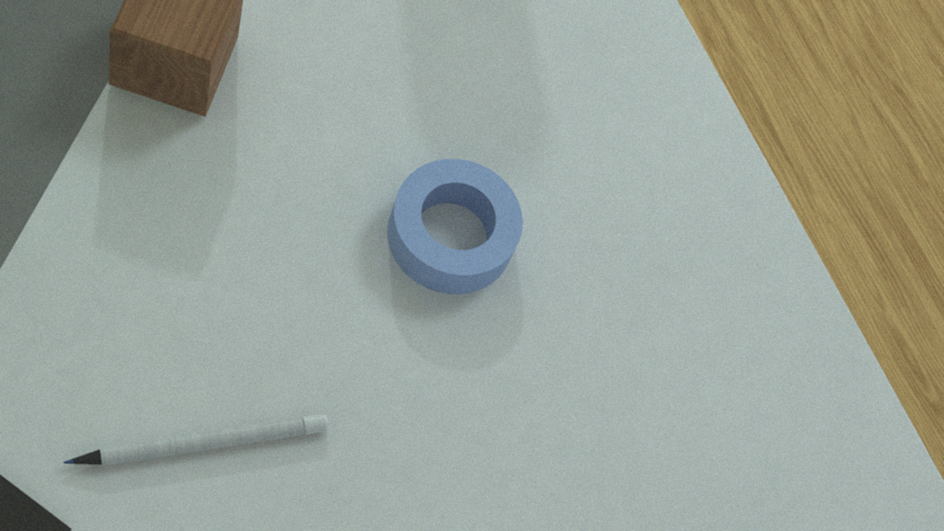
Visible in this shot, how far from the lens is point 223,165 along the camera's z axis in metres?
0.726

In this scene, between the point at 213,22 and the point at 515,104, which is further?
the point at 515,104

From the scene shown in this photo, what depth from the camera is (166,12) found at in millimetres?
701

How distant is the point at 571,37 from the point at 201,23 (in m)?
0.180

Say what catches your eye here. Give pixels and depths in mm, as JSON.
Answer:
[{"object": "block", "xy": [173, 49], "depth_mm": 695}]

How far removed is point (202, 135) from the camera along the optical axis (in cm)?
73.0

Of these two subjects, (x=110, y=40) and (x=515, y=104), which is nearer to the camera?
(x=110, y=40)

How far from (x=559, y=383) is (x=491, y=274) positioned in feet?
0.176

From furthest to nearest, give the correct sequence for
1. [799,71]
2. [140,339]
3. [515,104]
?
1. [799,71]
2. [515,104]
3. [140,339]

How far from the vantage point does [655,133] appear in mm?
776

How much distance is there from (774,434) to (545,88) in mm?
187

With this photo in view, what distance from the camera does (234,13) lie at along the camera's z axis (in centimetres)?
71.3

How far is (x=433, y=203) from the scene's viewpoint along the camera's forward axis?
73.5 cm

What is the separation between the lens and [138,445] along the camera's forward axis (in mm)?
657

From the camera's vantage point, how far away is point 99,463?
2.145 feet

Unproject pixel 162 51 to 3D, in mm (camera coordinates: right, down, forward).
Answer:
(-126, -87, 697)

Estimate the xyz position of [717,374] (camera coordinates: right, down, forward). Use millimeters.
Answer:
(105, 46, 728)

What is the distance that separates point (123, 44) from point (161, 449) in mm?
168
